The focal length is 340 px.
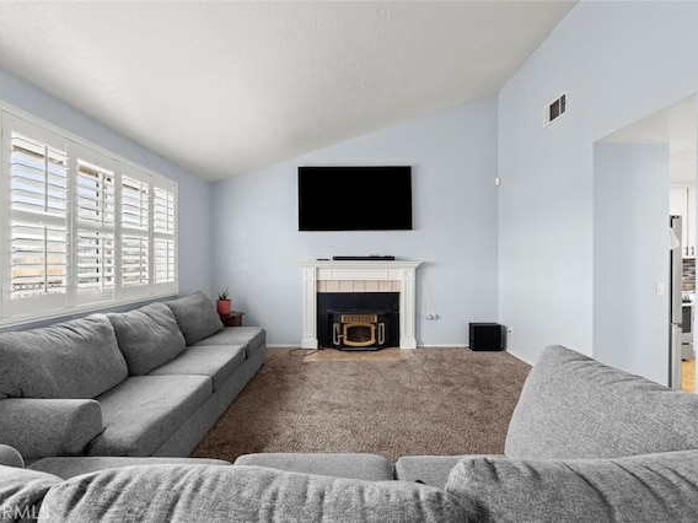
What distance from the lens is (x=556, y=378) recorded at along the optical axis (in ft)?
3.79

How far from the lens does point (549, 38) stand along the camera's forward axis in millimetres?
3490

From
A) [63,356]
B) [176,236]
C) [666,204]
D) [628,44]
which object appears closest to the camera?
[63,356]

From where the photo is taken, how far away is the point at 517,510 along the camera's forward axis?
501 millimetres

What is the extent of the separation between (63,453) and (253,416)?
1.33m

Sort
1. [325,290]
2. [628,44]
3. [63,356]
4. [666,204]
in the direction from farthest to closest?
[325,290] > [666,204] > [628,44] > [63,356]

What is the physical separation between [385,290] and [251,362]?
205 centimetres

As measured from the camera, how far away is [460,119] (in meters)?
4.82

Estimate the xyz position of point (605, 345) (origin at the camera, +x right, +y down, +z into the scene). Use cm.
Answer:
(219, 72, 285)

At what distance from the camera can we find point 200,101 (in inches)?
109

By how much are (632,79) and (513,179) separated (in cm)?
194

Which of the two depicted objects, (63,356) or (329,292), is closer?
(63,356)

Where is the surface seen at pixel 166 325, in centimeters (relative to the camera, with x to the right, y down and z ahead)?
(-155, 55, 294)

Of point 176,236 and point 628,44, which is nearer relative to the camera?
point 628,44

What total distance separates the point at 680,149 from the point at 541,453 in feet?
12.0

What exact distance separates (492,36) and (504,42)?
0.92 feet

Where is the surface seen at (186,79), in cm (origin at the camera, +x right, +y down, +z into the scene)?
(-116, -130, 245)

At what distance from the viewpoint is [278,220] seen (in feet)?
16.0

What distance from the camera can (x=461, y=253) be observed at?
4796 mm

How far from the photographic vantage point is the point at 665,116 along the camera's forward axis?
228cm

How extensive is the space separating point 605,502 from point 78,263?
314 cm

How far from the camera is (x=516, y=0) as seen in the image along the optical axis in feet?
9.23

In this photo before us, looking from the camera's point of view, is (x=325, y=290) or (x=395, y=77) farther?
(x=325, y=290)
